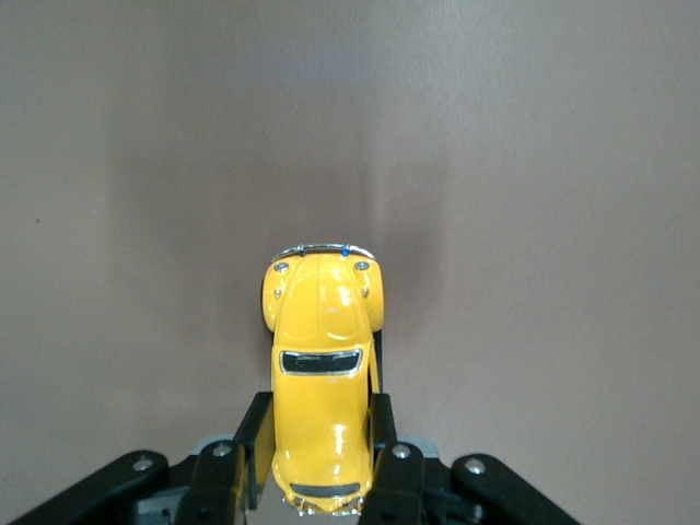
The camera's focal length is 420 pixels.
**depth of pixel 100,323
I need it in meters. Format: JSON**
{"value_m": 0.183}

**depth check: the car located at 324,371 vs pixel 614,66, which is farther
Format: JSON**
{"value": "pixel 614,66"}

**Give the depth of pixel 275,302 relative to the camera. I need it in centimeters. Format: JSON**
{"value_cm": 16.1}

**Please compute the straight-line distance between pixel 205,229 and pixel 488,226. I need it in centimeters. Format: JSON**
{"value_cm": 11.9}

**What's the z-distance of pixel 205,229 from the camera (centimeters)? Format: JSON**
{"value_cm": 17.9}

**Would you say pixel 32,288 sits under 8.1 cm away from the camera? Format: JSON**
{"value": false}

